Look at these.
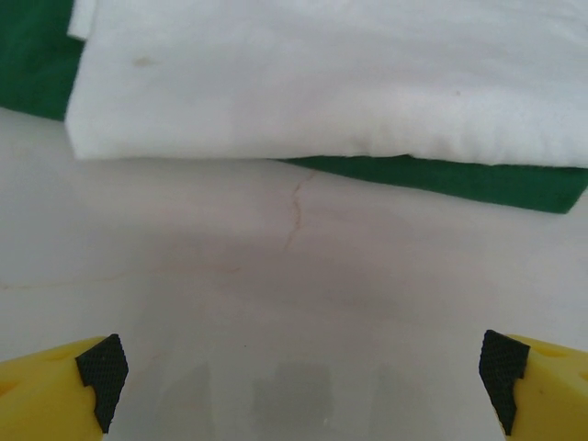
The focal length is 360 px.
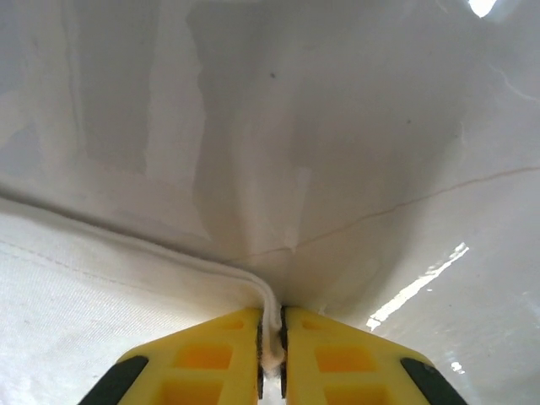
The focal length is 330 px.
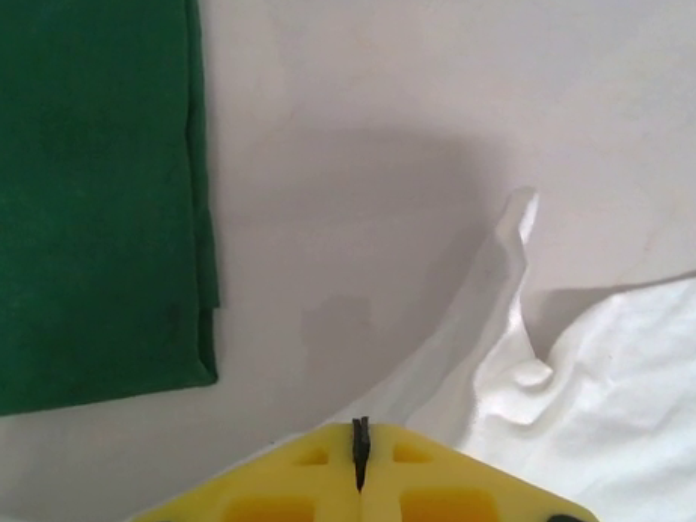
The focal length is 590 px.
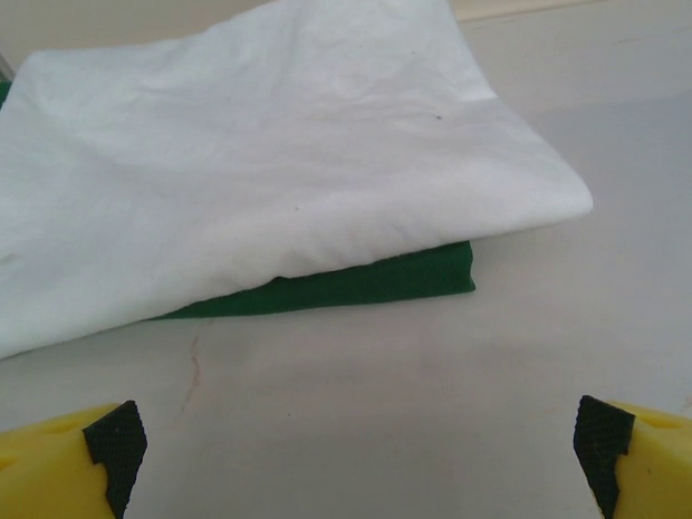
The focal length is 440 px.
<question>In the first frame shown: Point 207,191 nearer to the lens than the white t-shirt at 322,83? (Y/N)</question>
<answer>N</answer>
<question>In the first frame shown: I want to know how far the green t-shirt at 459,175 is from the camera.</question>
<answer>15.8 centimeters</answer>
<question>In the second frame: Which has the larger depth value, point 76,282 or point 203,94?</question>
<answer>point 76,282</answer>
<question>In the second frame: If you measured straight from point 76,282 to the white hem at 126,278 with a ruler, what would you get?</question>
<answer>1.6 centimeters</answer>
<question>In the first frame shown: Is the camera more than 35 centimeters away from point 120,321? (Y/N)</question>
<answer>N</answer>
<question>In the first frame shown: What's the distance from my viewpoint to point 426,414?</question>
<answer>13.2 centimeters</answer>
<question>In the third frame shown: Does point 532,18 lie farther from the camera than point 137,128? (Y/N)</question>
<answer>Y</answer>
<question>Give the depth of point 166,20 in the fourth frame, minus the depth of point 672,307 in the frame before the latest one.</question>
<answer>13.3 centimeters</answer>
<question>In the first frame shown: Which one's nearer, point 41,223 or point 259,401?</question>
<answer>point 259,401</answer>
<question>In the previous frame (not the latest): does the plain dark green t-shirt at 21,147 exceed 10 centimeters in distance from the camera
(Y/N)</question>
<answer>Y</answer>
